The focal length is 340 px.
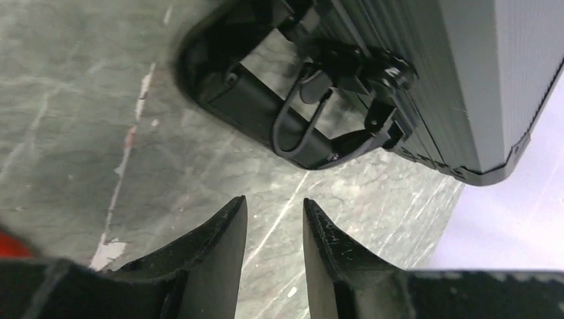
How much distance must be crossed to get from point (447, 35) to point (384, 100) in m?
0.085

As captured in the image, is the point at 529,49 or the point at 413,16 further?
the point at 529,49

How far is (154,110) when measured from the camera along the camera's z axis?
146mm

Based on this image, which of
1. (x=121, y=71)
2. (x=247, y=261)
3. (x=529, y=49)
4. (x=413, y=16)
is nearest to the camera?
(x=413, y=16)

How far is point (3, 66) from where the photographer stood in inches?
4.19

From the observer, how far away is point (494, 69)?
0.420ft

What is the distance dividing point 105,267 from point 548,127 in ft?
2.122

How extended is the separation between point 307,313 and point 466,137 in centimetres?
23.3

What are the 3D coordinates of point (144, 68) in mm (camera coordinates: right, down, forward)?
(-56, -37, 137)

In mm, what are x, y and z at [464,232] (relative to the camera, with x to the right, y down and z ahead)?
(329, 132, 591)

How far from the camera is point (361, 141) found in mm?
207

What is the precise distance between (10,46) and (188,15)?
0.207 ft

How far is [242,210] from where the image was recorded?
133 mm

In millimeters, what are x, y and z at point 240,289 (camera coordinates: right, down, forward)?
(-29, 92, 236)

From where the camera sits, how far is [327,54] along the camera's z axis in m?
0.159

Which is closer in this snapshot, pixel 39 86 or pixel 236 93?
pixel 39 86

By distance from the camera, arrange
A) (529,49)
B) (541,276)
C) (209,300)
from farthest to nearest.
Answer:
(529,49) > (209,300) > (541,276)

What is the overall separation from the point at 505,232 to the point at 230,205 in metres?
0.590

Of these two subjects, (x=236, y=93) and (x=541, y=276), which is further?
(x=236, y=93)

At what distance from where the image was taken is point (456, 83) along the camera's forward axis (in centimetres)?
13.4

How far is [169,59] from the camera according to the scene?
14.2 cm

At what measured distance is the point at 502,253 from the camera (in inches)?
21.66

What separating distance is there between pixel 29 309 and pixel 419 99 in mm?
171
